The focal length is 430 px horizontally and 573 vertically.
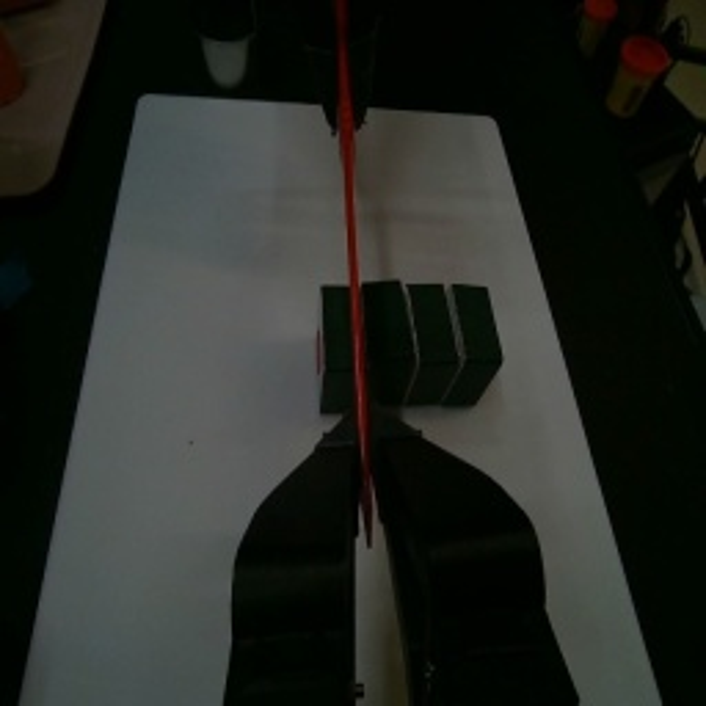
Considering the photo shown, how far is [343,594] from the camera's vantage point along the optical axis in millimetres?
70

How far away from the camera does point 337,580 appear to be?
2.77 inches

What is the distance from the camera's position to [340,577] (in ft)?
0.231

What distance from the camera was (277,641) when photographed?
7.0 centimetres

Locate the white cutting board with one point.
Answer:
(197, 335)

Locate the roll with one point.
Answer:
[409,346]

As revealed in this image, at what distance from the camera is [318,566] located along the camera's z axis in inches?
2.81
